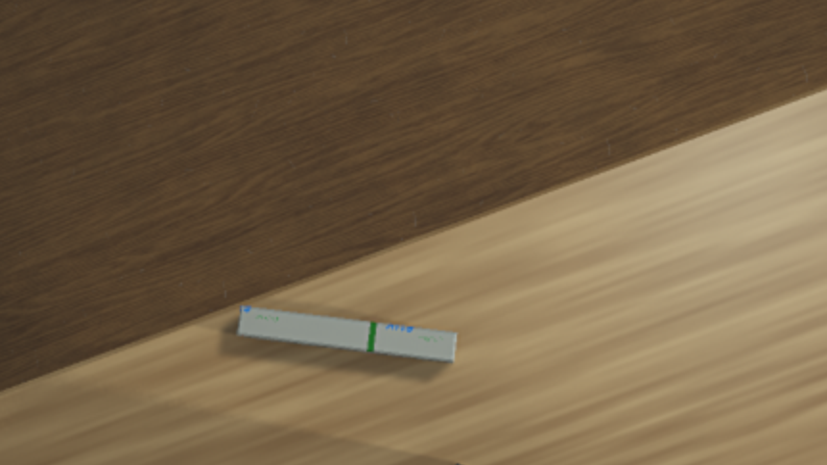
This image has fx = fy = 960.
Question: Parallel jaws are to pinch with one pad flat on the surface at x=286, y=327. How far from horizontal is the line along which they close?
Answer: 89°

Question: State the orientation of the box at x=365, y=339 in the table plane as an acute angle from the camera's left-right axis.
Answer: 7°

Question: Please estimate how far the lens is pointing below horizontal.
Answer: 81°

